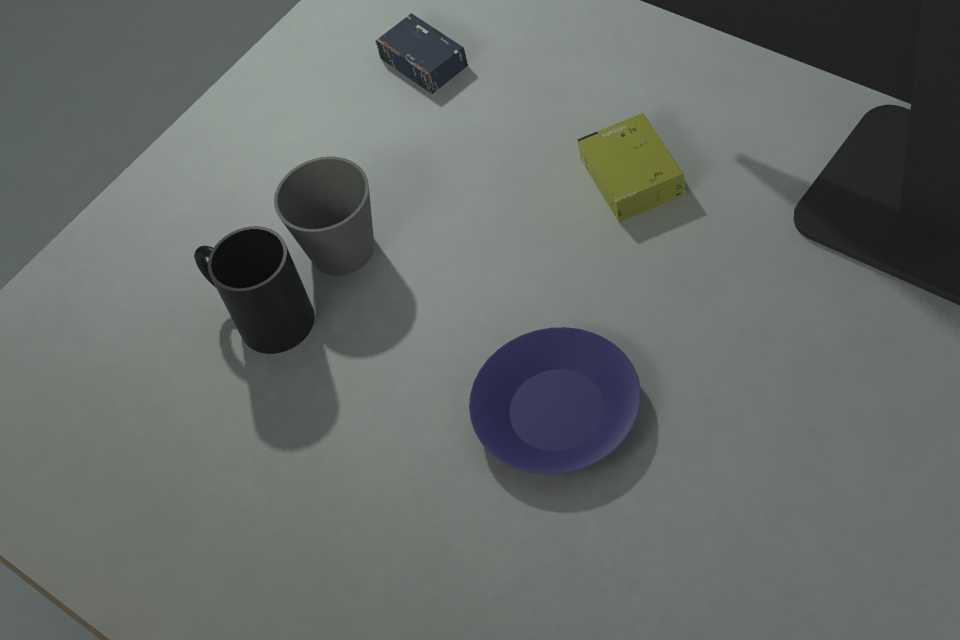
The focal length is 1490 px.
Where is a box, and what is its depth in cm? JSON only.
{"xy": [421, 53], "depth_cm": 147.7}
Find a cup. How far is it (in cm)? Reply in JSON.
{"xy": [326, 205], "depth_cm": 137.8}
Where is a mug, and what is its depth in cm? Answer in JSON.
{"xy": [267, 304], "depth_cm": 127.1}
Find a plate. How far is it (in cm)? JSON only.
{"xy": [555, 400], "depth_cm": 124.7}
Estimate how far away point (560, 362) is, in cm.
126.5
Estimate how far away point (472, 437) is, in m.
1.244
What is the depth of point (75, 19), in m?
2.821
